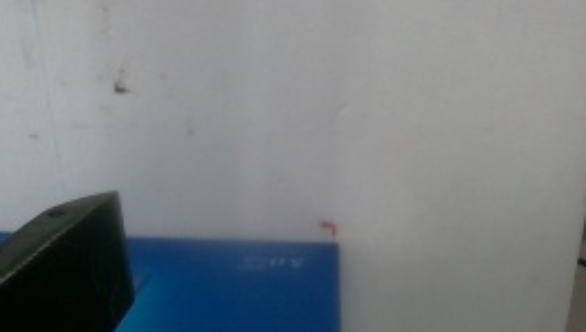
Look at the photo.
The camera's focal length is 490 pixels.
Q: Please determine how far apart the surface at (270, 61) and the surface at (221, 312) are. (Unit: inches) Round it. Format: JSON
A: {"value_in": 5}
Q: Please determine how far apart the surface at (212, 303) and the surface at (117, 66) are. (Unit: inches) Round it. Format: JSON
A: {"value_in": 5}
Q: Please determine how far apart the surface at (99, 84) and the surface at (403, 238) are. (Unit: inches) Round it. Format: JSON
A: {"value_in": 7}
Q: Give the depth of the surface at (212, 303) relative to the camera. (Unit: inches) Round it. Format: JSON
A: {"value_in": 8}
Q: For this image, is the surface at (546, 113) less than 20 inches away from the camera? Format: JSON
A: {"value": true}
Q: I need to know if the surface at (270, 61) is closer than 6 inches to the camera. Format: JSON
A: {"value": false}
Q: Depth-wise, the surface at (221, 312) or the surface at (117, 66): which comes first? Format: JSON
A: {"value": "surface at (221, 312)"}
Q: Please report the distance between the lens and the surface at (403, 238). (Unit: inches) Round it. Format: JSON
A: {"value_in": 11}
